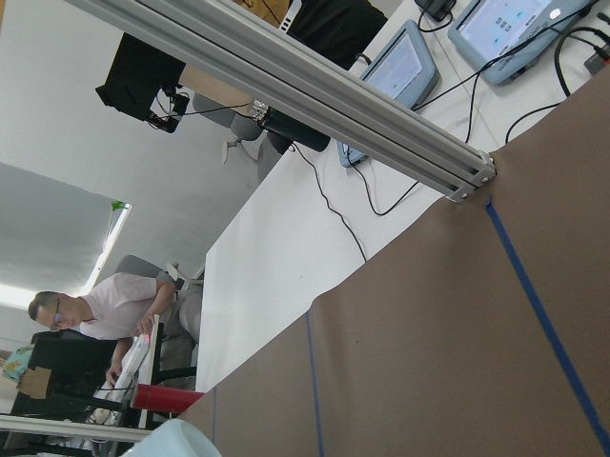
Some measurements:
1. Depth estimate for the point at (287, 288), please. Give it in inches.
Approximately 44.2 inches.
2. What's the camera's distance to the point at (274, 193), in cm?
Approximately 138.2 centimetres.
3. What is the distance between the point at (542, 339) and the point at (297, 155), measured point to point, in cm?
Approximately 97.5 centimetres.
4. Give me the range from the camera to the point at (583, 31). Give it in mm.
Approximately 617 millimetres.
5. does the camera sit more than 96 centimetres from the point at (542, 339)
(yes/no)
No.
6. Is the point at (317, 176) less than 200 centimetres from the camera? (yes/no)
Yes.
